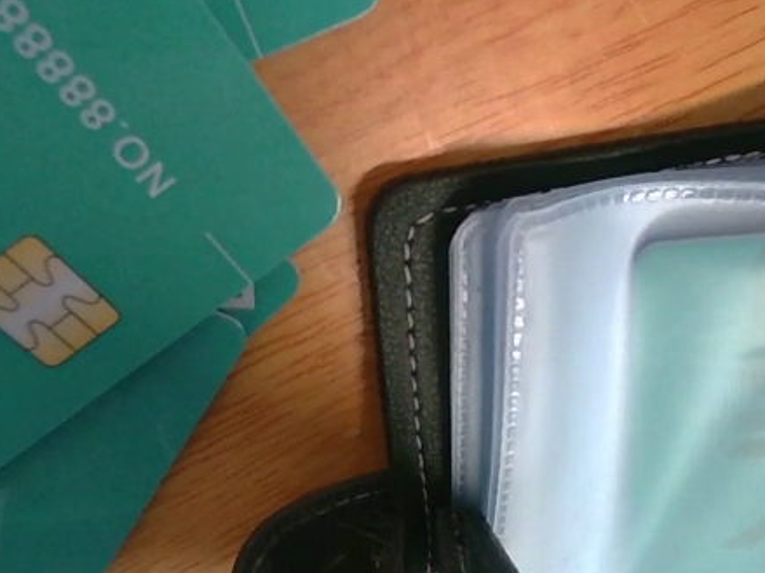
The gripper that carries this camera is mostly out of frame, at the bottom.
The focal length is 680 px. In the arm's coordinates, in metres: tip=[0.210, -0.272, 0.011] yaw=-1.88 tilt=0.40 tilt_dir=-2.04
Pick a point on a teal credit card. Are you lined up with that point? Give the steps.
Teal credit card: pixel (86, 171)
Where the gripper would land: (420, 546)
Error right in the picture ≈ -0.031 m
Error up in the picture ≈ 0.057 m
Picture right, in the arm's axes = (cos(yaw), sin(yaw)) = (cos(-1.88), sin(-1.88)) = (-0.304, -0.953)
Picture up, in the arm's axes = (-sin(yaw), cos(yaw)) = (0.953, -0.304)
Move = error right × picture right + error up × picture up = -0.031 × (-0.304, -0.953) + 0.057 × (0.953, -0.304) = (0.064, 0.012) m
New position = tip + move = (0.210, -0.272) + (0.064, 0.012) = (0.274, -0.260) m
Distance to move = √(0.064² + 0.012²) = 0.065 m
Lined up (within 0.02 m)? 0.065 ≥ 0.02, so no
